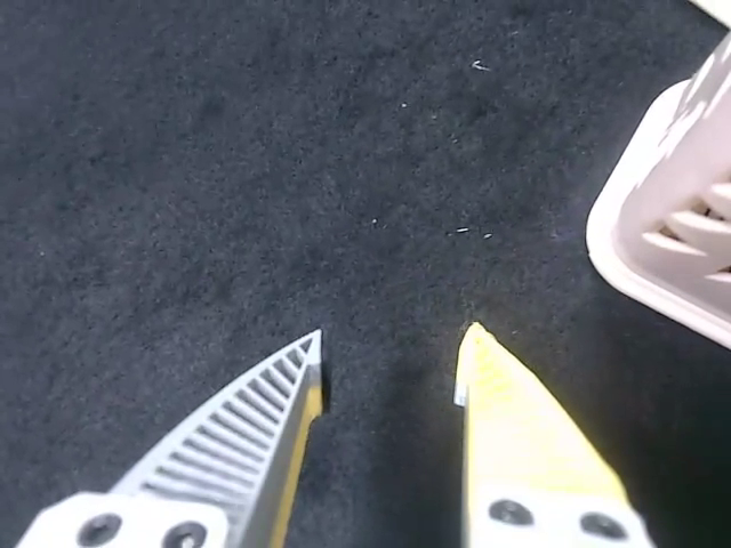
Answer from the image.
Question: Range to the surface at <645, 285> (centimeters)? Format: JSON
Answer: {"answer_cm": 14.5}

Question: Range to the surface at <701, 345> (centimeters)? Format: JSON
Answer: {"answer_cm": 14.1}

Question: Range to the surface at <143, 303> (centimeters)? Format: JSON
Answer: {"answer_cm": 16.3}

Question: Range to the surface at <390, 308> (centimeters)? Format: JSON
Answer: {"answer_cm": 15.3}

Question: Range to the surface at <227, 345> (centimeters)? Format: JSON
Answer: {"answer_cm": 15.6}

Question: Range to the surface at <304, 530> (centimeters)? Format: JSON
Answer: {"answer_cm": 14.2}

